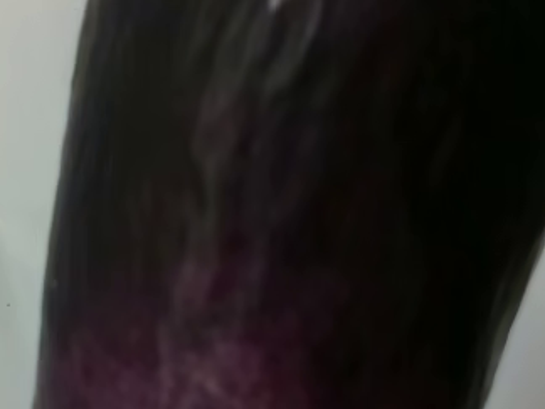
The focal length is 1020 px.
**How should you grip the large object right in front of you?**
Gently around its sides, without squeezing hard

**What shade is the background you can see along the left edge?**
Pale grey or white

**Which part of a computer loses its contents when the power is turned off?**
The RAM

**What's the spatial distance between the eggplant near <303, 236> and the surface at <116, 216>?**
1.4 cm

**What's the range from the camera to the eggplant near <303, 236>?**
7.0 cm

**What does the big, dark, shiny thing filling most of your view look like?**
Probably an eggplant, seen close up

